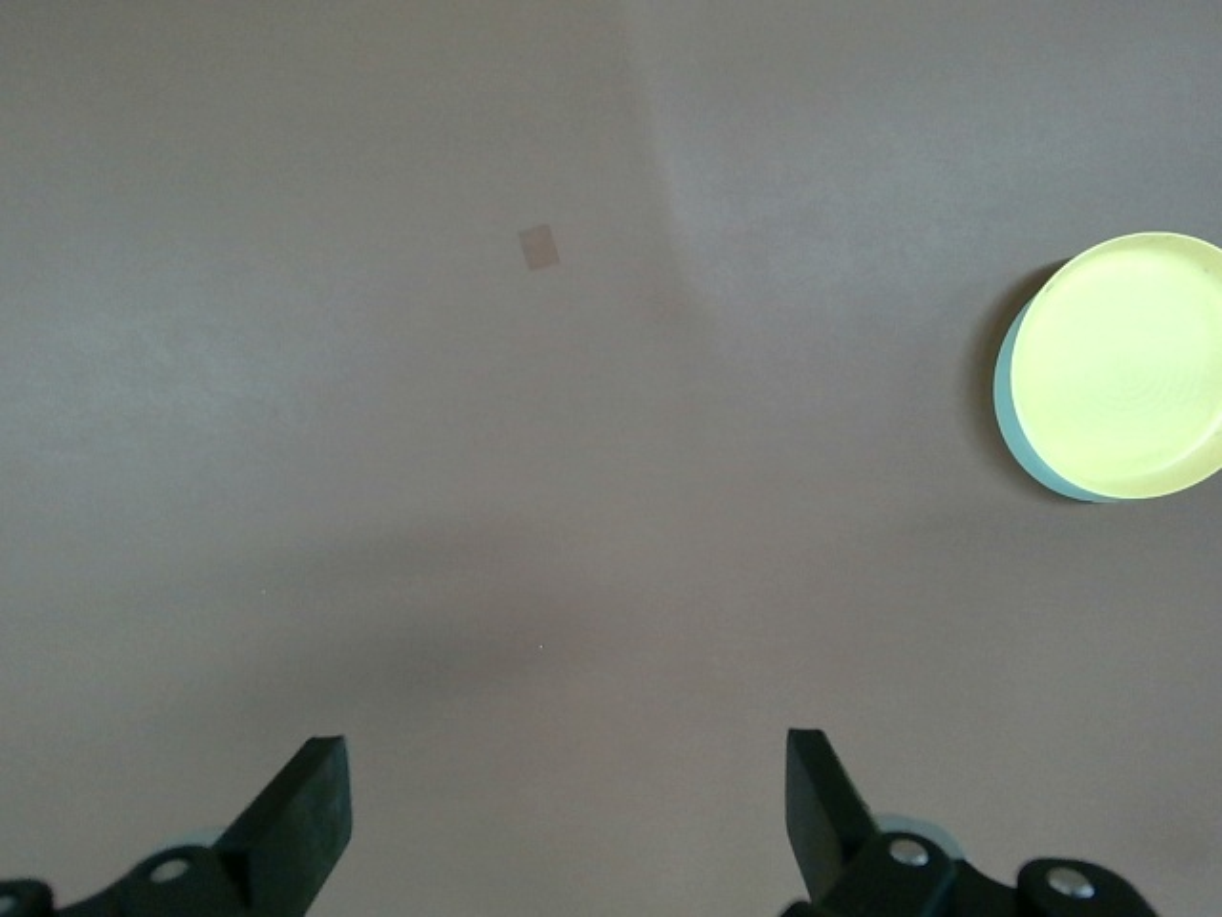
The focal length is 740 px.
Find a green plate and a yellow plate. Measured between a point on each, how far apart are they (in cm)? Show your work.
Green plate: pixel (1011, 405), depth ≈ 53.3 cm
Yellow plate: pixel (1123, 365), depth ≈ 54.2 cm
Offset across the image ≈ 9.4 cm
Depth offset = 54.2 - 53.3 = 0.9 cm
Distance = sqrt(offset across the image^2 + depth offset^2) = sqrt(9.4^2 + 0.9^2) = 9.4 cm
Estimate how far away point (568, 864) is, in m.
0.608
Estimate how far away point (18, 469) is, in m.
0.572
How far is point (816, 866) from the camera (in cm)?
12.5
